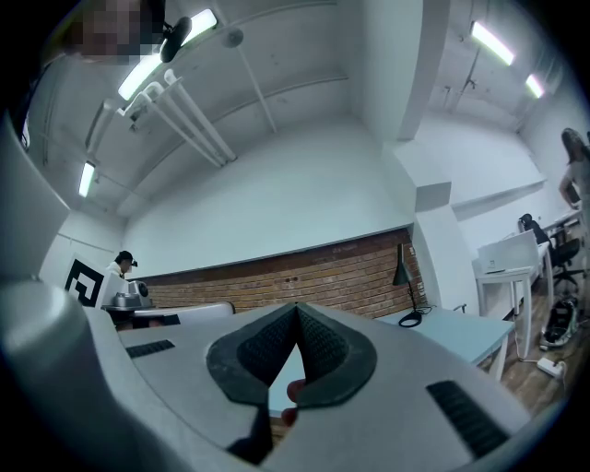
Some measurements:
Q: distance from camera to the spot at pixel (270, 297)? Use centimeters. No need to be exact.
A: approximately 116 centimeters
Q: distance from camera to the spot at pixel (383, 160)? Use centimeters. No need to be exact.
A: approximately 111 centimeters
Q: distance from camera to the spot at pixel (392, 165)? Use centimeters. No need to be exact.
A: approximately 100 centimeters
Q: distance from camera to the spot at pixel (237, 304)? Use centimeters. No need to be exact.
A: approximately 120 centimeters
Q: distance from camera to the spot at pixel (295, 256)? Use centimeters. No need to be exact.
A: approximately 122 centimeters
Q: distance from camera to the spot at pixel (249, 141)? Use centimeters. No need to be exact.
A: approximately 168 centimeters
